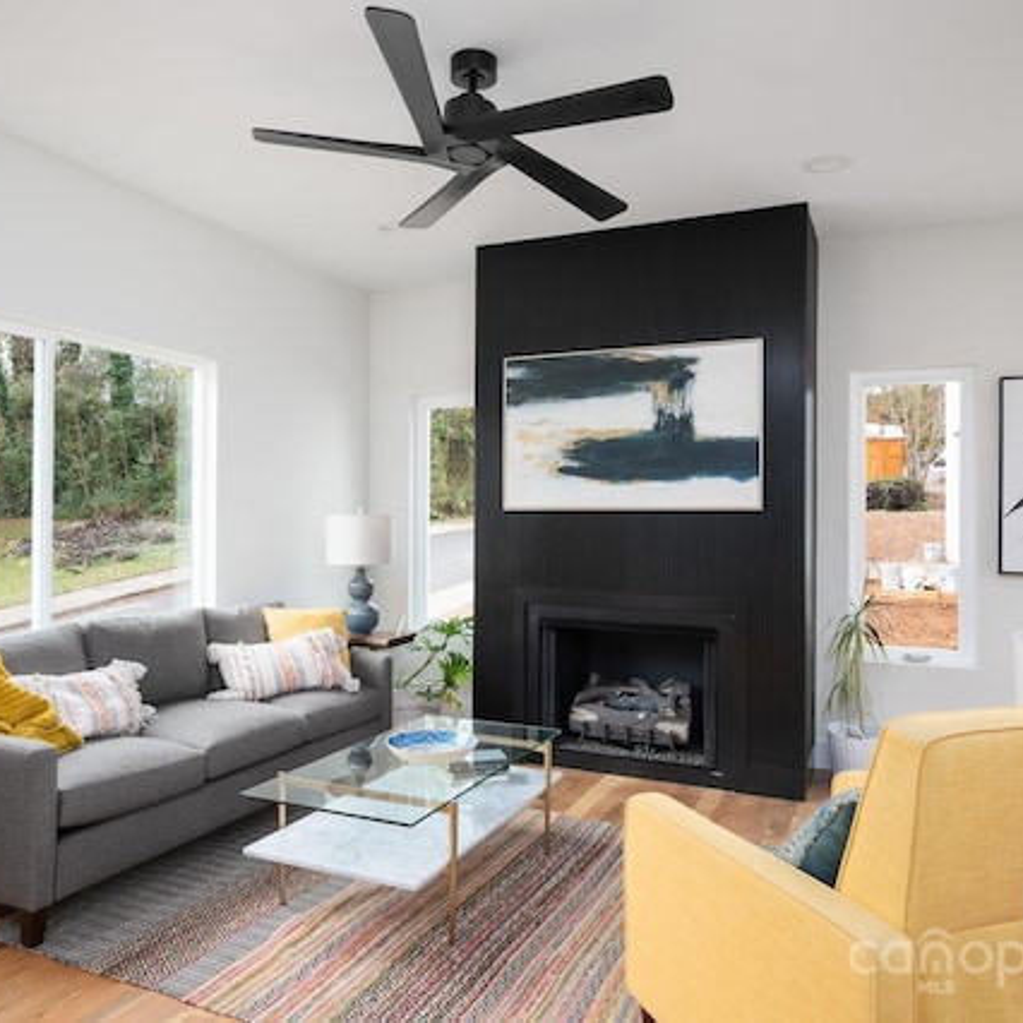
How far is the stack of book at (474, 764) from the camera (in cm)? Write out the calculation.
Opposite edges: (446, 769), (510, 759)
Physical size ≈ 22.4 cm
Size in the image = √((510 - 446)² + (769 - 759)²) = 65 px
Focal length ≈ 850 px
Distance from the camera = focal length × physical size / size in the image = 850 × 22.4 / 65 = 292.9 cm
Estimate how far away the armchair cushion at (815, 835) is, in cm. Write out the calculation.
Opposite edges: (856, 788), (808, 876)
Physical size ≈ 19.7 cm
Size in the image = √((856 - 808)² + (876 - 788)²) = 100 px
Distance from the camera = focal length × physical size / size in the image = 850 × 19.7 / 100 = 167.4 cm
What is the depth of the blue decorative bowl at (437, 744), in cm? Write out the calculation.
Opposite edges: (386, 746), (476, 746)
Physical size ≈ 32.1 cm
Size in the image = 476 - 386 = 90 px
Distance from the camera = focal length × physical size / size in the image = 850 × 32.1 / 90 = 303.2 cm
